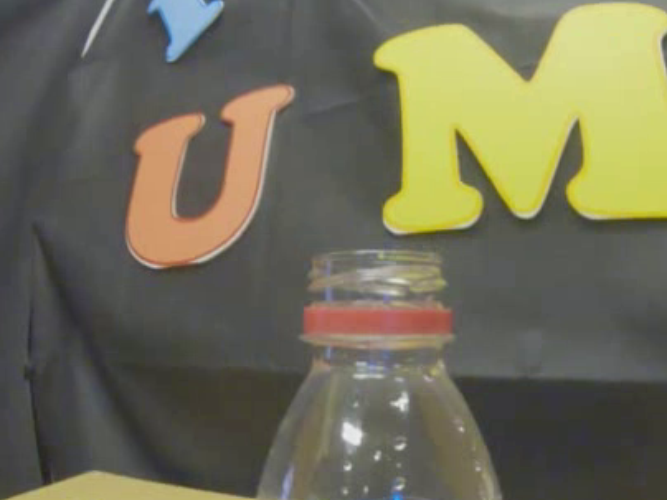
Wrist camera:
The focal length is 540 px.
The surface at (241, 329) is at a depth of 68.7 cm.
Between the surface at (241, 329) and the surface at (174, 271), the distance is 17.8 cm.
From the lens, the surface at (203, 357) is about 71.1 cm away.
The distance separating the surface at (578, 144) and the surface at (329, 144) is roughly 31.3 cm.
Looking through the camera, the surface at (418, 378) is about 9.7 cm away.
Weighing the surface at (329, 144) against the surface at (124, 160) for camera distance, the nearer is the surface at (329, 144).
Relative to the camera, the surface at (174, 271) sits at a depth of 78.4 cm.
